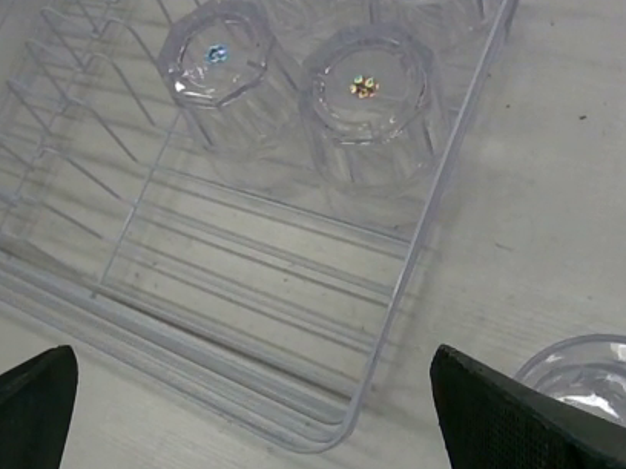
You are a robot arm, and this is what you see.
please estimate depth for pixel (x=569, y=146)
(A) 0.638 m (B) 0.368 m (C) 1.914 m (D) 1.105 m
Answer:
(B) 0.368 m
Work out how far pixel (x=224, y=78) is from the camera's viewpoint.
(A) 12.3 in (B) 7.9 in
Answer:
(A) 12.3 in
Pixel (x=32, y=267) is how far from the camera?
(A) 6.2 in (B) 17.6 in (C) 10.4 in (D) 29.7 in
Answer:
(B) 17.6 in
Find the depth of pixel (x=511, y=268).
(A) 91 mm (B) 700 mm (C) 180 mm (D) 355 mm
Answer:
(D) 355 mm
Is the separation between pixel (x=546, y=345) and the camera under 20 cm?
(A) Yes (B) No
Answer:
(B) No
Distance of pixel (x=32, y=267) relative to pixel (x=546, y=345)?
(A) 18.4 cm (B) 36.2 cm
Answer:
(B) 36.2 cm
